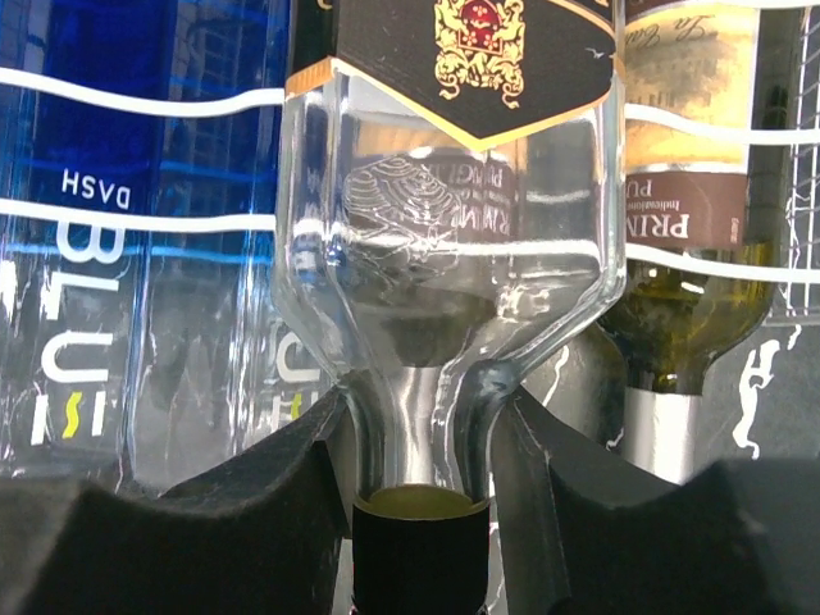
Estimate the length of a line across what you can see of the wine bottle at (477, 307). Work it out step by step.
Real size ~ 6.5 cm
Edges: (278, 307), (605, 307)
Size in the image = 605 - 278 = 327 px
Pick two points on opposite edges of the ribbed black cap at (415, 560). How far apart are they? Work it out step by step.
Real size ~ 2.8 cm
Edges: (354, 560), (487, 560)
Size in the image = 487 - 354 = 133 px
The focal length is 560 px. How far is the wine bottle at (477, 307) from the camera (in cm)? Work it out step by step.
Depth = focal length * real size / size in the image = 560 * 6.5 / 327 = 11.1 cm
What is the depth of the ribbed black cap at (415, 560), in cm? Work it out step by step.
Depth = focal length * real size / size in the image = 560 * 2.8 / 133 = 11.8 cm
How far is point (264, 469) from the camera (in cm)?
8.3
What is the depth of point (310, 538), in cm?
7.9
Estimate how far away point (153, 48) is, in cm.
25.9
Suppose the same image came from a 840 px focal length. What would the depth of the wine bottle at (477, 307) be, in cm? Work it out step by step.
Depth = focal length * real size / size in the image = 840 * 6.5 / 327 = 16.7 cm
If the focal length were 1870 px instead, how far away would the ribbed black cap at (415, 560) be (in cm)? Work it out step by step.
Depth = focal length * real size / size in the image = 1870 * 2.8 / 133 = 39.4 cm
